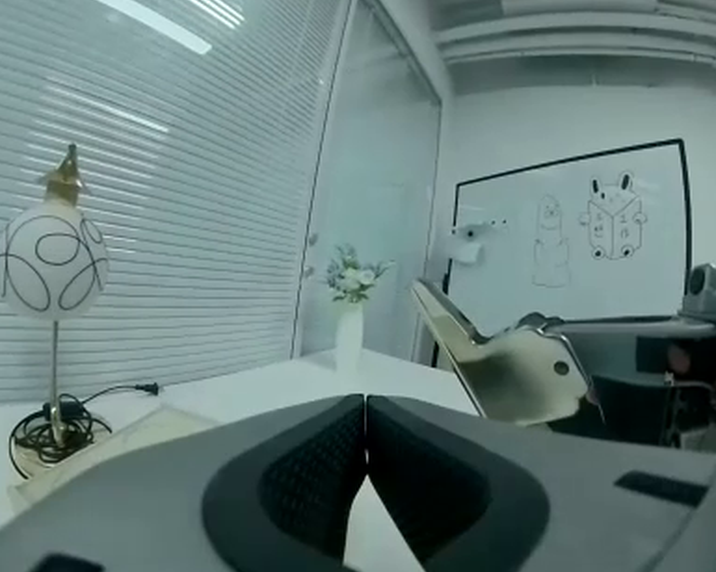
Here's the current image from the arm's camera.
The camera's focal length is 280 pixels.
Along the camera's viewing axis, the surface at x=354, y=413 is 0.1 m out.
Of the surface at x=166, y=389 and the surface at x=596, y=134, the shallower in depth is the surface at x=166, y=389.
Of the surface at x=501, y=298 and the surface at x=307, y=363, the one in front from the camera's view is the surface at x=307, y=363.
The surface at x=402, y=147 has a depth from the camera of 1.3 m.
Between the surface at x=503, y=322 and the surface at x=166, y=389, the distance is 1.4 m.
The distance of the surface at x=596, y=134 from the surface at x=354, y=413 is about 2.3 m.
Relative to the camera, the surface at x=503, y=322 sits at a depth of 1.3 m.
